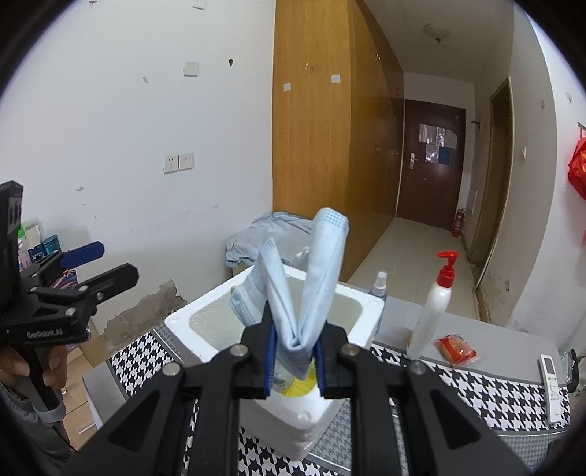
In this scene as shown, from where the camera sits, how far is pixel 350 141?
122.4 centimetres

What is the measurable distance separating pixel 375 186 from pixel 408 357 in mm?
1907

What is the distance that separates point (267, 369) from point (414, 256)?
2.61 meters

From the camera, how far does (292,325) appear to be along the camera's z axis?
0.09 metres

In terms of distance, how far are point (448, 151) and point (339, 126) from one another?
2.73 metres

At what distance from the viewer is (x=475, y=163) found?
90.60 inches

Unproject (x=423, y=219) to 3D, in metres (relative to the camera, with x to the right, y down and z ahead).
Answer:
(2.201, -0.509, 3.325)

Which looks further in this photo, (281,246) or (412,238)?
(412,238)

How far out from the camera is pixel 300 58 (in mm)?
1118

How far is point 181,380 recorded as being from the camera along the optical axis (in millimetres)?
61

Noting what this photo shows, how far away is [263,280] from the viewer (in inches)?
5.32

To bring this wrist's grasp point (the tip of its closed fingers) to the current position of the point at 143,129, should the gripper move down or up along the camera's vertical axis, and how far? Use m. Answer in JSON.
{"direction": "up", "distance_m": 0.591}

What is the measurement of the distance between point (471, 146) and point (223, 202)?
362.9cm

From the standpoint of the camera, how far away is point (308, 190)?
1509mm

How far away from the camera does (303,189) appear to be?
153.1 cm

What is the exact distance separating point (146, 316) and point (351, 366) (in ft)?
4.28

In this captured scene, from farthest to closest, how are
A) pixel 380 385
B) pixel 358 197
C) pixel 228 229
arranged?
pixel 358 197, pixel 228 229, pixel 380 385

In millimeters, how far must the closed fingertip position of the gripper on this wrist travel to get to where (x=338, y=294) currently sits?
140

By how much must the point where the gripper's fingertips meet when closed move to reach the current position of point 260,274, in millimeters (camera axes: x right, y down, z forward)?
(-21, -21, 7)

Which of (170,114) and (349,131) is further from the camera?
(349,131)

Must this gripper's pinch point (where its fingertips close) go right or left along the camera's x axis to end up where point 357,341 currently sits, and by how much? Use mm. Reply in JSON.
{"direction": "right", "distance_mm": 58}

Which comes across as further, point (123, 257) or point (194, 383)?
point (123, 257)

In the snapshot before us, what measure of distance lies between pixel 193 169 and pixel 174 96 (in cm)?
42.6

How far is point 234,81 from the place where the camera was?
106.1cm

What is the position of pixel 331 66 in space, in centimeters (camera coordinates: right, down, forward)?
(23.8, -115.2, 104.8)

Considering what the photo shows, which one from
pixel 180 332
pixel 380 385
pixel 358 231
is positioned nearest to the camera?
pixel 380 385

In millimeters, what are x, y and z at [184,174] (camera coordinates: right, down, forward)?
(-573, -391, 1031)
